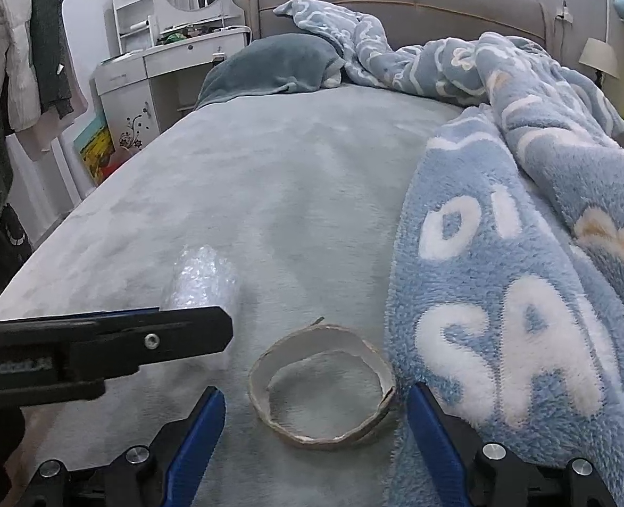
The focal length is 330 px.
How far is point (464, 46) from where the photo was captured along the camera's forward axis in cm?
53.9

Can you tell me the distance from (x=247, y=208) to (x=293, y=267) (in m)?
0.090

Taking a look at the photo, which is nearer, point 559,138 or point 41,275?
point 559,138

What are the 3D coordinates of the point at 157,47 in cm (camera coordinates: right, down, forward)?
(-69.9, -98.3, 116.1)

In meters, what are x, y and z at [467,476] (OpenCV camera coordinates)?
(0.037, 0.051, 0.057)

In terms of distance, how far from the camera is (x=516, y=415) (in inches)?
2.67

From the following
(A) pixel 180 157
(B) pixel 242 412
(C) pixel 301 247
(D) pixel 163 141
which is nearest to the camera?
(B) pixel 242 412

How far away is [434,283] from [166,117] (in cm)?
172.9

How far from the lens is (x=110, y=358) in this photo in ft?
0.259

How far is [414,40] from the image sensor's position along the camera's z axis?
1.220 meters

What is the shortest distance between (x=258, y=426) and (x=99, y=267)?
0.600ft

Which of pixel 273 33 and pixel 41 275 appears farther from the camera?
pixel 273 33

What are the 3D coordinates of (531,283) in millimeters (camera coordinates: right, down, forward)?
(75, 8, 93)

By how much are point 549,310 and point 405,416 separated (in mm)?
62

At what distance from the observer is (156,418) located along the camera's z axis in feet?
0.376

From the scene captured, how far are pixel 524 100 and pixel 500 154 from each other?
4.96 inches

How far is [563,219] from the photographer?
147 millimetres

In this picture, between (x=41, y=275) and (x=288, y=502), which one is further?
(x=41, y=275)

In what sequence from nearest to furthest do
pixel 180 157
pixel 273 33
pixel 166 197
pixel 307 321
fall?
pixel 307 321, pixel 166 197, pixel 180 157, pixel 273 33

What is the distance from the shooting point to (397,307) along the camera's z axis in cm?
13.6

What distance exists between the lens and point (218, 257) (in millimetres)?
174

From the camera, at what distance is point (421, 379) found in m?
0.100

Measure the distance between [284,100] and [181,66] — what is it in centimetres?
96.8
